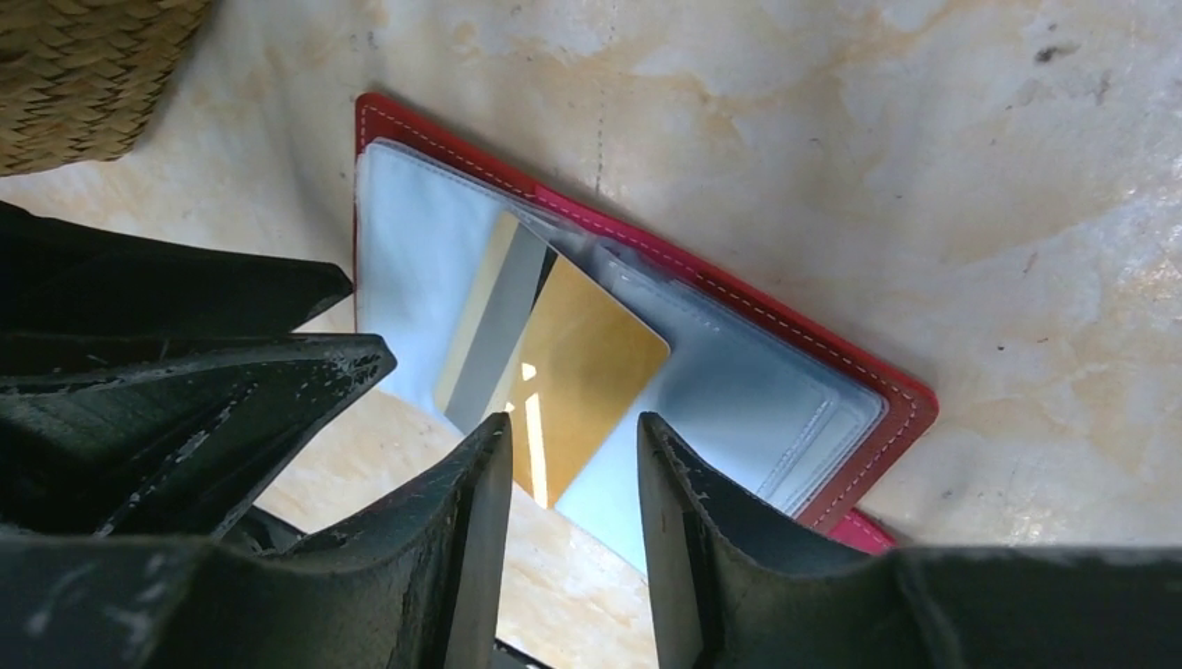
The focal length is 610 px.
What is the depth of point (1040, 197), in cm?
10.0
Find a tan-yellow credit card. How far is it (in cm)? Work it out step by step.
Location: (555, 358)
Edge pixels: (465, 310), (613, 429)
Span in pixels = √((613 - 465)² + (429 - 310)²) = 190 px
True span ≈ 5.2 cm
Distance = focal length · true span / span in pixels = 610 · 5.2 / 190 = 16.7 cm
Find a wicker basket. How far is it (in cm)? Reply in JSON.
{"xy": [92, 52], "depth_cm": 16.2}
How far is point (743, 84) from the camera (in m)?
0.115
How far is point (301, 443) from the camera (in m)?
0.166
